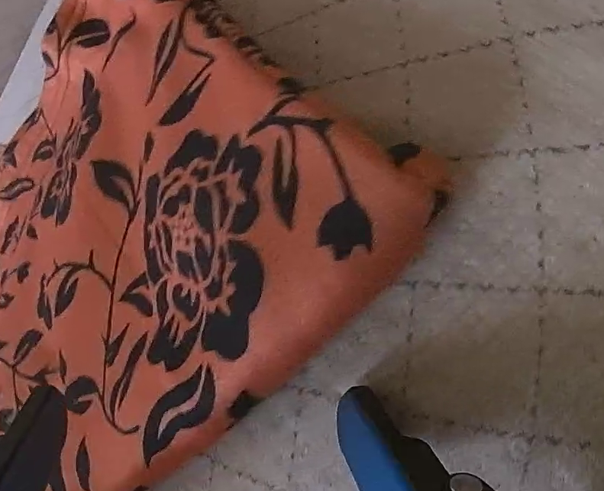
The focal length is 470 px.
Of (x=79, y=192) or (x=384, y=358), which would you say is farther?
(x=79, y=192)

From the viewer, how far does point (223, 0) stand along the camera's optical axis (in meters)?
0.20

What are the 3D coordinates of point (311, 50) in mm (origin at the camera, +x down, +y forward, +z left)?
(-72, 163, -6)

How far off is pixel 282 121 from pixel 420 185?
0.04 metres

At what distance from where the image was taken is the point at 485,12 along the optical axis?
0.12 metres

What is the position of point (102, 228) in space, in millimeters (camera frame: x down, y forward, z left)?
(-8, 185, 83)

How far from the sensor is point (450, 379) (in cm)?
11.5

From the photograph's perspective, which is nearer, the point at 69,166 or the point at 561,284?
the point at 561,284

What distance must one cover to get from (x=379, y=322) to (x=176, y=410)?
0.222 feet

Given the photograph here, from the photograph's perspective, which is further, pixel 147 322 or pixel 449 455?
pixel 147 322

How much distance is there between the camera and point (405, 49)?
0.14 meters

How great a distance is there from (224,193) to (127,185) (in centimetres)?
6.8

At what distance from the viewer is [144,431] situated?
143mm

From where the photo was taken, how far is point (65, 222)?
0.681 ft

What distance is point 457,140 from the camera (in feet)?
0.41

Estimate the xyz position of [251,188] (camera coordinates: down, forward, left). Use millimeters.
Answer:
(-15, 120, 13)

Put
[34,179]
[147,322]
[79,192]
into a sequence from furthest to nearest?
[34,179] → [79,192] → [147,322]

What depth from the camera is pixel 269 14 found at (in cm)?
18.0

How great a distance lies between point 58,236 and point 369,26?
0.17 m

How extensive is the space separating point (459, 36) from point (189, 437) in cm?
14.9

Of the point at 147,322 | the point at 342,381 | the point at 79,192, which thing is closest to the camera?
the point at 342,381

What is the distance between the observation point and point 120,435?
0.15 meters

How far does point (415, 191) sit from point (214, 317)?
0.07 metres
